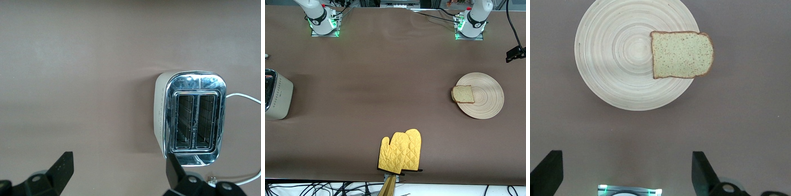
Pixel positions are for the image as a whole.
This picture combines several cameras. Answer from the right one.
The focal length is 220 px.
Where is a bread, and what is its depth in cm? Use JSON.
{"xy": [682, 54], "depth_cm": 50.5}
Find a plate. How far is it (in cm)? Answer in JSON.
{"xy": [618, 59], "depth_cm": 54.8}
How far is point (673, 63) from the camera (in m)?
0.516
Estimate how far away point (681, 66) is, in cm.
51.2
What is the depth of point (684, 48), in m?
0.500
